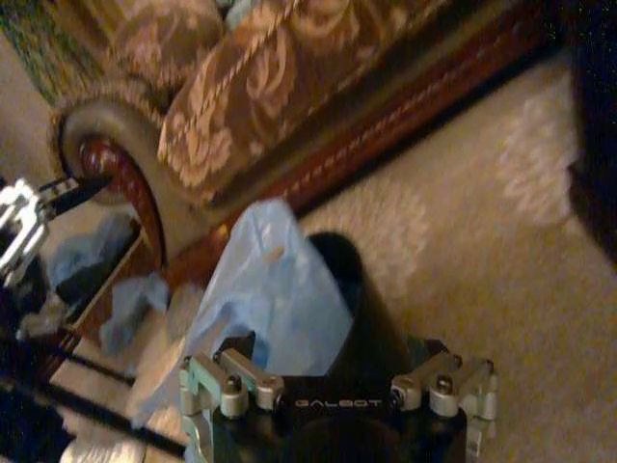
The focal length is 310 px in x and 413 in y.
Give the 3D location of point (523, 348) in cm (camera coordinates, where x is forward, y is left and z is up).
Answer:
(47.2, -32.3, -12.6)

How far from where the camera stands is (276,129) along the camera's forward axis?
2.526ft

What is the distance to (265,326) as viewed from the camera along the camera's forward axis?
384 millimetres

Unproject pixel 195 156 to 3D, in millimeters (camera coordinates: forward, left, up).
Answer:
(824, 306, 160)

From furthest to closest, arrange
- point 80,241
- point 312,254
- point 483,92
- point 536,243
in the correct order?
point 80,241, point 483,92, point 536,243, point 312,254

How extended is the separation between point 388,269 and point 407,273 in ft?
0.170

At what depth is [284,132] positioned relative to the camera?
2.545ft

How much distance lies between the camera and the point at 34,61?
1726mm

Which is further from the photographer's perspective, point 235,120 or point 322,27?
point 235,120

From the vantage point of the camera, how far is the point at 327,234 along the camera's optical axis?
45.3 centimetres

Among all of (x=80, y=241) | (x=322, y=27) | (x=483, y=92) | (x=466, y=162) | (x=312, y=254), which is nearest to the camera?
(x=312, y=254)

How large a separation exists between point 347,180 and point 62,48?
1.807m

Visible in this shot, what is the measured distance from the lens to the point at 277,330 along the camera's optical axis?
0.375 metres

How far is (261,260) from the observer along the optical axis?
0.429 meters

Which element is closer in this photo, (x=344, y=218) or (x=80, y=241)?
(x=344, y=218)

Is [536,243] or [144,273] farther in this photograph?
[144,273]

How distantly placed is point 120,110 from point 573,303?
42.44 inches

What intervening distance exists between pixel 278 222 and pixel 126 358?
1.197 m

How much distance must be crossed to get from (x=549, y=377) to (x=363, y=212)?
53.1cm

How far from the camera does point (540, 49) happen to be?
824mm

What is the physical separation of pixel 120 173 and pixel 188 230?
23.1 cm

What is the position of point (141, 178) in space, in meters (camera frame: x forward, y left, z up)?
(0.950, 0.519, 0.134)

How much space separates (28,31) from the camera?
5.569 ft
